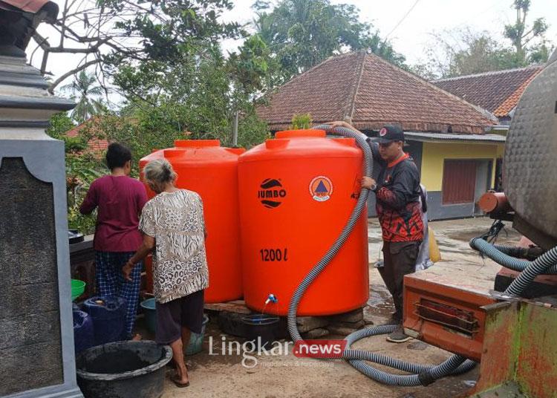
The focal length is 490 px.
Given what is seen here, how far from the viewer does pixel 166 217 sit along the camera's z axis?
3.35 m

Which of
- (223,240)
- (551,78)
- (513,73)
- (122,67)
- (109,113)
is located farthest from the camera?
(513,73)

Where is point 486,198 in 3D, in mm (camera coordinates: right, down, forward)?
(1222, -2, 2885)

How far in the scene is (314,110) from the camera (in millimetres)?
13773

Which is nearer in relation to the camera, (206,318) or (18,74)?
(18,74)

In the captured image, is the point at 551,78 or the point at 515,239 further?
the point at 515,239

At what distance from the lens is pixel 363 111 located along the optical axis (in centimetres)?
1257

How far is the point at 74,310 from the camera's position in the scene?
3.47 metres

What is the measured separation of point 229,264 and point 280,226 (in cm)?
87

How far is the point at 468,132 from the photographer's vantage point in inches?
552

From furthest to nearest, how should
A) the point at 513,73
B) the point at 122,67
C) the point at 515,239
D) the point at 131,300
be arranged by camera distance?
the point at 513,73
the point at 515,239
the point at 122,67
the point at 131,300

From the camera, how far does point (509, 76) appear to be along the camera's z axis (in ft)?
63.5

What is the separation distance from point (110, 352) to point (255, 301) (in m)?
1.39

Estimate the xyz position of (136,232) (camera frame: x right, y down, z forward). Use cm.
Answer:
(-114, 27, 393)

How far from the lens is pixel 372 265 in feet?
24.9

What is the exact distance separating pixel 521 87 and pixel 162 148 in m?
14.6

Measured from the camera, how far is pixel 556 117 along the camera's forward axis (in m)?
2.43

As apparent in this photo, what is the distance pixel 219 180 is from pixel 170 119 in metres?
3.12

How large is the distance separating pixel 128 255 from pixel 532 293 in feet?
9.43

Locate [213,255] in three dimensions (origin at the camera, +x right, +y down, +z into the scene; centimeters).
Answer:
(-62, 53, 467)

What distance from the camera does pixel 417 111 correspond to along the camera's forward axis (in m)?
13.9

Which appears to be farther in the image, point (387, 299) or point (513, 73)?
point (513, 73)

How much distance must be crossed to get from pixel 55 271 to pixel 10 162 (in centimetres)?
66
